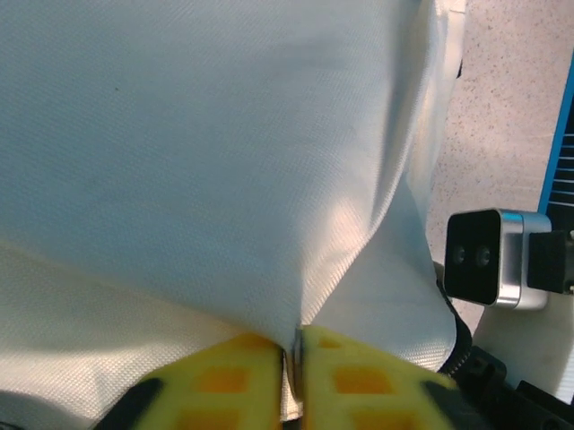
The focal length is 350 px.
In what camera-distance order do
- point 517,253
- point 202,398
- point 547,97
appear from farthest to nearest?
1. point 547,97
2. point 517,253
3. point 202,398

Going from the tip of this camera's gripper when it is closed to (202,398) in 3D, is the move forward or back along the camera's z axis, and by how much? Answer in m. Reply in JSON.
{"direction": "back", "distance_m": 0.035}

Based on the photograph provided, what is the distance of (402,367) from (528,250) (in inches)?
4.11

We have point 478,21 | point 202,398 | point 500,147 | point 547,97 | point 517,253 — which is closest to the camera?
point 202,398

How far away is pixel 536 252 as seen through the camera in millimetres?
136

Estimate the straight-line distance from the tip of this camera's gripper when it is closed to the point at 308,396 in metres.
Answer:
0.035

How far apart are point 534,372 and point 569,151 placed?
576mm

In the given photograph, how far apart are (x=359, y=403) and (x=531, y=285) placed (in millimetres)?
116

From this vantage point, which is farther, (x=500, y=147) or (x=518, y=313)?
(x=500, y=147)

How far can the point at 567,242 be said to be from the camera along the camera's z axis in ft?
0.428

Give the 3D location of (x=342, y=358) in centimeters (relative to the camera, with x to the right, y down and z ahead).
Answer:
(1.1, 2.9, 7.1)

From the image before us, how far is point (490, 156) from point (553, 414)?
0.365 metres

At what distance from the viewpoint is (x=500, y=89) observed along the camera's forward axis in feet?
1.319

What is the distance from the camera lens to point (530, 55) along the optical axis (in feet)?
1.413

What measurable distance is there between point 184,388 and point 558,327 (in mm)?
145

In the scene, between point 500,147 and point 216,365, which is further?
point 500,147

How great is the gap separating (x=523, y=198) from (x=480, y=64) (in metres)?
0.229

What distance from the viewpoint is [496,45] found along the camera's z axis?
381 millimetres

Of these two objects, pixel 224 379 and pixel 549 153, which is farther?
pixel 549 153

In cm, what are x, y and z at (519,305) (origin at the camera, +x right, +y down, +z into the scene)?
(9.2, 3.6, 13.7)

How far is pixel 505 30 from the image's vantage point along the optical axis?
1.266ft

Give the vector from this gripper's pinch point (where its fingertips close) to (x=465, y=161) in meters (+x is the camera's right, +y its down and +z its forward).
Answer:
(0.198, -0.093, 0.294)

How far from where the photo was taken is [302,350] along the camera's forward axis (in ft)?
0.244

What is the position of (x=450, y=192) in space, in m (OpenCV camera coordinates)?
(0.179, -0.024, 0.380)

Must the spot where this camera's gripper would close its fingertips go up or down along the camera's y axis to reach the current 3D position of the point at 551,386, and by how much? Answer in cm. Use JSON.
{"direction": "down", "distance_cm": 3.1}

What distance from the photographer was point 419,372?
6.5cm

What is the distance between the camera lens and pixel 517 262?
0.454ft
